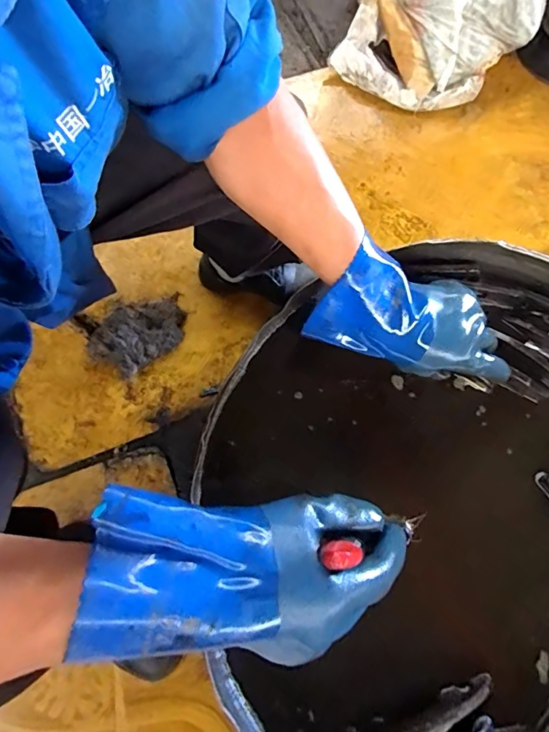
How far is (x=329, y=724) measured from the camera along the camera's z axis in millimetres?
470

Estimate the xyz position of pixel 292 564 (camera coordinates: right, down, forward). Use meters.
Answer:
(0.011, 0.119, 0.297)

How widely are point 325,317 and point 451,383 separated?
7.97 inches

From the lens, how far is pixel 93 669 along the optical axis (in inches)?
32.62

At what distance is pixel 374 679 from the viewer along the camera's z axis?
1.569 feet

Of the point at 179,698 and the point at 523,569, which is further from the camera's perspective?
the point at 179,698

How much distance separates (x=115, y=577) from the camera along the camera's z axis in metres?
0.273

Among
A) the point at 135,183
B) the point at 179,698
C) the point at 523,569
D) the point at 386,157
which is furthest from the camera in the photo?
the point at 386,157

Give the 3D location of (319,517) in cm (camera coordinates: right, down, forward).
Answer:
(3.1, 10.0, 32.6)

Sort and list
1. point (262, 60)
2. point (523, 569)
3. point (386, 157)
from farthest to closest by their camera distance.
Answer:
point (386, 157), point (523, 569), point (262, 60)

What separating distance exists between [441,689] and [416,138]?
1.061 m

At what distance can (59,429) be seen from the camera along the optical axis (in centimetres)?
85.5

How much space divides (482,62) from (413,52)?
174 millimetres

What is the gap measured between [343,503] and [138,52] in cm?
33.8

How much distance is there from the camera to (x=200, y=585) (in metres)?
0.282

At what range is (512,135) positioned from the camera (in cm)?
108.3

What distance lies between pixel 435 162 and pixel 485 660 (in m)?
0.991

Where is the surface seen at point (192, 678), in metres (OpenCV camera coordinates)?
(-0.132, 0.496, 0.807)

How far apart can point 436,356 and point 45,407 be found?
719 mm

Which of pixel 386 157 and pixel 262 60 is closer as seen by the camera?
pixel 262 60

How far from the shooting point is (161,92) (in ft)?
1.002

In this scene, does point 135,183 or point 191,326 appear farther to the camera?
point 191,326

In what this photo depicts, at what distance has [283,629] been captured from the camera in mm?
296
